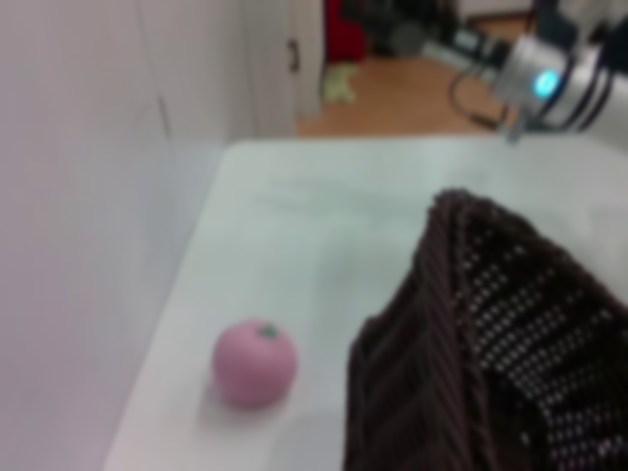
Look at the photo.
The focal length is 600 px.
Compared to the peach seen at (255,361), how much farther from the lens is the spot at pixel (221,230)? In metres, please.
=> about 0.210 m
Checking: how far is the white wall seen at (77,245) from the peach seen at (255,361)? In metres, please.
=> about 0.146 m
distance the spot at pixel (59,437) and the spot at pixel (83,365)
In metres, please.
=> about 0.048 m
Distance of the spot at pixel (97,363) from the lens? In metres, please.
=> about 0.415 m
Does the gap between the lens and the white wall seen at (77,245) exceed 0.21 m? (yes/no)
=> yes
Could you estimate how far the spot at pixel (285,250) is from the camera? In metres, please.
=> about 0.607 m
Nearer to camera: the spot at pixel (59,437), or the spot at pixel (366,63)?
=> the spot at pixel (59,437)
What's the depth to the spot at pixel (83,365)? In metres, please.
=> about 0.395 m
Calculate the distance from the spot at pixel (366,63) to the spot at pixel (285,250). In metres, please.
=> about 2.366 m
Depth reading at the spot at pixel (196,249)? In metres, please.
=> about 0.616 m
